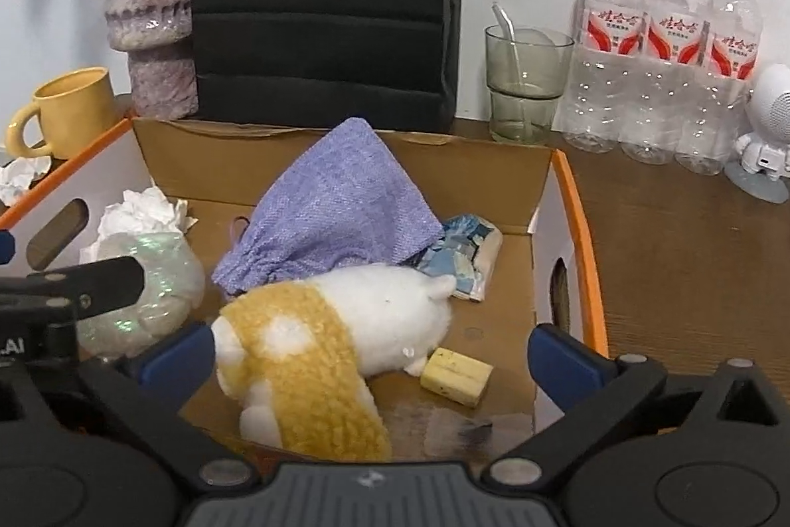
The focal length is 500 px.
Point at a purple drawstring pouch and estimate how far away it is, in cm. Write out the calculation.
Location: (344, 203)
Edge pixels: (232, 294), (403, 171)
Apparent size = √((403 − 232)² + (294 − 171)²) = 211 px
Actual size ≈ 13.0 cm
Distance = focal length × actual size ÷ apparent size = 500 × 13.0 ÷ 211 = 30.8 cm
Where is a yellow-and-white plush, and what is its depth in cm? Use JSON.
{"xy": [299, 350], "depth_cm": 19.4}
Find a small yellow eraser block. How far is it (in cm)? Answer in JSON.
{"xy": [458, 377], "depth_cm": 23.2}
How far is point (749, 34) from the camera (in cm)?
34.1
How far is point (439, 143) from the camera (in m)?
0.321
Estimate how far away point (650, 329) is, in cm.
26.5
